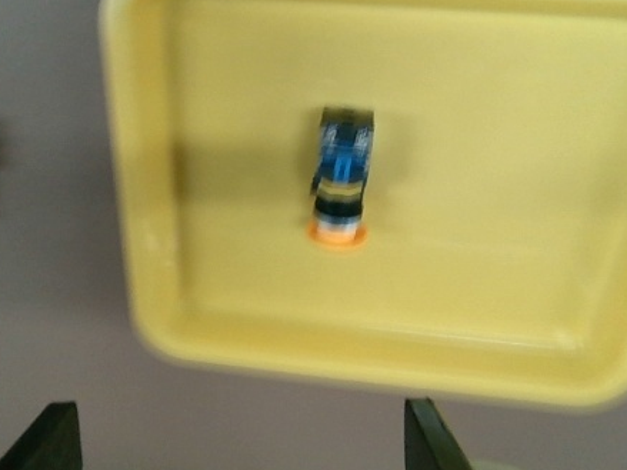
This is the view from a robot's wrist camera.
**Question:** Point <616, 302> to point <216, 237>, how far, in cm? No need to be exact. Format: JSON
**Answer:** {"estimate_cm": 26}

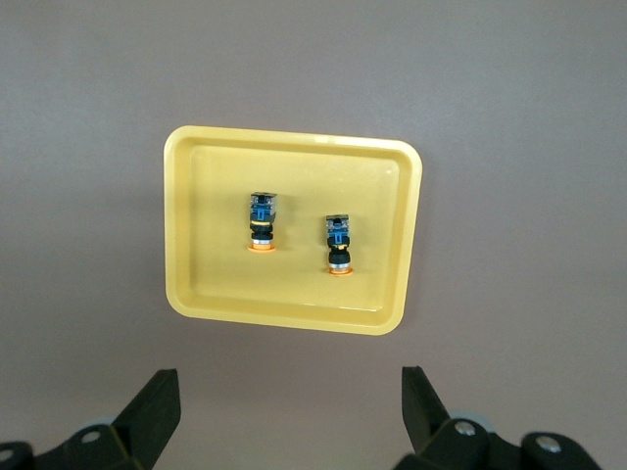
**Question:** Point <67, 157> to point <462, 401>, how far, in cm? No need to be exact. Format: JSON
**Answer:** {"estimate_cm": 68}

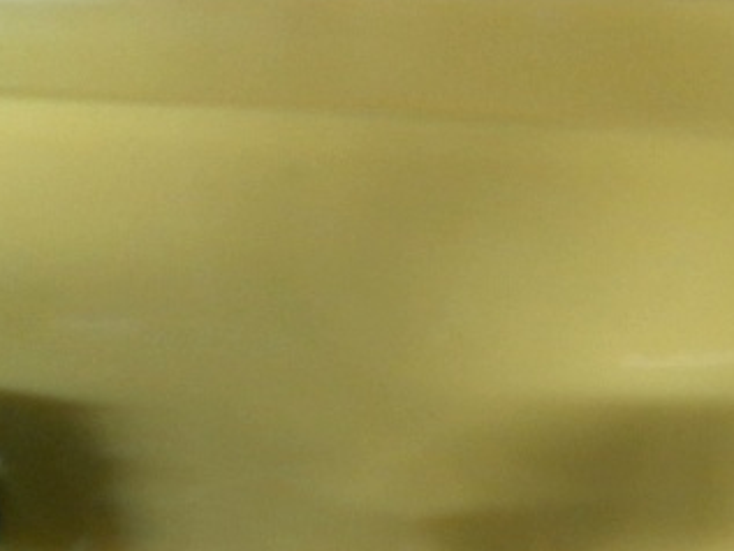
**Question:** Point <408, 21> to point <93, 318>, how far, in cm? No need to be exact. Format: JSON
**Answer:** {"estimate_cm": 9}

